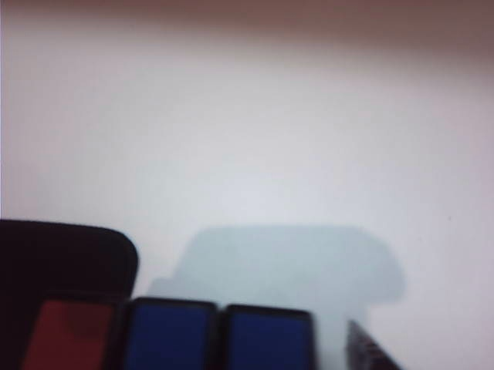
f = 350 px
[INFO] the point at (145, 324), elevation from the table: 55 mm.
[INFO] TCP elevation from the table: 33 mm.
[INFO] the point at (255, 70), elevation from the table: 0 mm.
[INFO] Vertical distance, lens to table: 134 mm.
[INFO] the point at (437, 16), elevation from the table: 0 mm.
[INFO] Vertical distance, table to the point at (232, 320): 55 mm.
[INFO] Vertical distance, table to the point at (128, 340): 55 mm.
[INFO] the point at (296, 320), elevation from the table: 53 mm.
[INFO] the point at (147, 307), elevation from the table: 55 mm.
